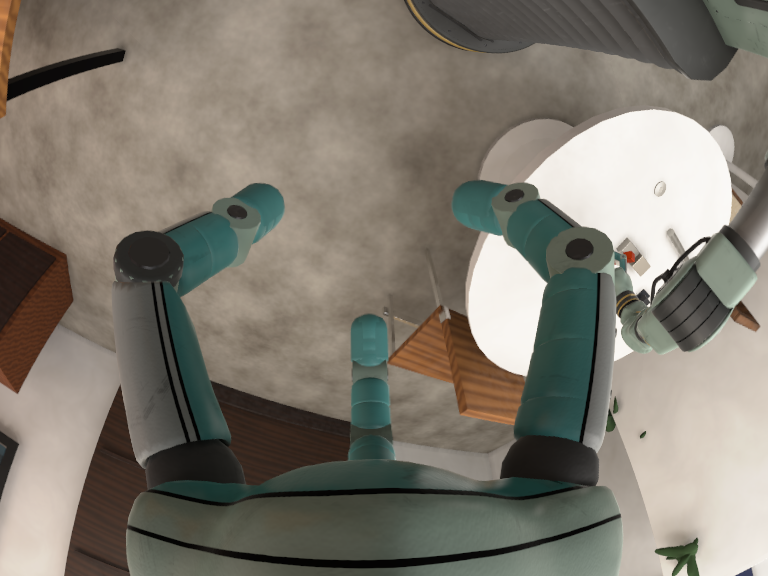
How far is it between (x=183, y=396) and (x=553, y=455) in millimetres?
64

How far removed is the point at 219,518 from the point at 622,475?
355.5 centimetres

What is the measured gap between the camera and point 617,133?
594mm

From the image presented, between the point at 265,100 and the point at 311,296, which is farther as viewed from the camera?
the point at 311,296

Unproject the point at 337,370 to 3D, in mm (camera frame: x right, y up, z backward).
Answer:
(-339, -602, -2380)

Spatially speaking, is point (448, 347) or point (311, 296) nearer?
point (448, 347)

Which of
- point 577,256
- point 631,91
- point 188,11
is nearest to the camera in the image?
point 577,256

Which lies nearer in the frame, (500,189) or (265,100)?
(500,189)

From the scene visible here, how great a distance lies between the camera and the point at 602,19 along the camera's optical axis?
10.56 inches

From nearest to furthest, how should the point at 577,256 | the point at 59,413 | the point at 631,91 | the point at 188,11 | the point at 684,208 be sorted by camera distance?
1. the point at 577,256
2. the point at 684,208
3. the point at 188,11
4. the point at 631,91
5. the point at 59,413

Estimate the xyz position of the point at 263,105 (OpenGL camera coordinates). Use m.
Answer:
(-0.497, 0.752, -1.179)

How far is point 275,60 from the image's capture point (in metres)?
1.06

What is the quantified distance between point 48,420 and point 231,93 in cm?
268.7

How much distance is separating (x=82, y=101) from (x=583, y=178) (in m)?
2.09

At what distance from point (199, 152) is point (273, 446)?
222.7 centimetres

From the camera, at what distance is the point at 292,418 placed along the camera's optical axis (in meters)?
2.66

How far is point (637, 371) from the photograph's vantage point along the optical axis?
154.8cm

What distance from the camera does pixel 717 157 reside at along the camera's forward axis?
0.59 metres

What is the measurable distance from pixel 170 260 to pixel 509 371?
4.563 ft

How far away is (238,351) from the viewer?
2.21 m

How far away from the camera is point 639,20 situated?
205mm

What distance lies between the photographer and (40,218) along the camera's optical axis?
4.390ft

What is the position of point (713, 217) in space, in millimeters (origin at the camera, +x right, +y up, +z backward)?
(1131, 242, -733)
